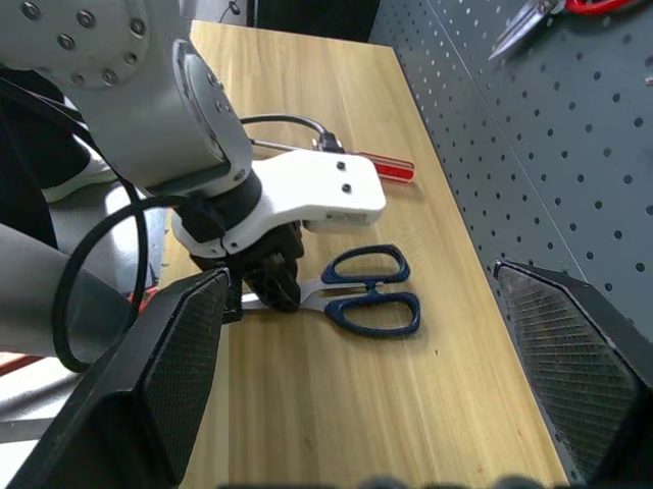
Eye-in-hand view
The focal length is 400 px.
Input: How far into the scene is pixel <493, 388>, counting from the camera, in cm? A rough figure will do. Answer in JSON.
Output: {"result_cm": 31}
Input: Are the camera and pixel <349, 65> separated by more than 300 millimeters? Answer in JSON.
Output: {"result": true}
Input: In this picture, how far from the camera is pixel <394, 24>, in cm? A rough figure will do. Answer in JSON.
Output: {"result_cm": 58}
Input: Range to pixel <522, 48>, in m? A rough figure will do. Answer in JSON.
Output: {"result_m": 0.32}
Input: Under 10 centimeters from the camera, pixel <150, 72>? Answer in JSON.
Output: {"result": false}
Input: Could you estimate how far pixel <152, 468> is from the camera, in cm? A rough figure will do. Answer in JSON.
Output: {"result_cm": 7}
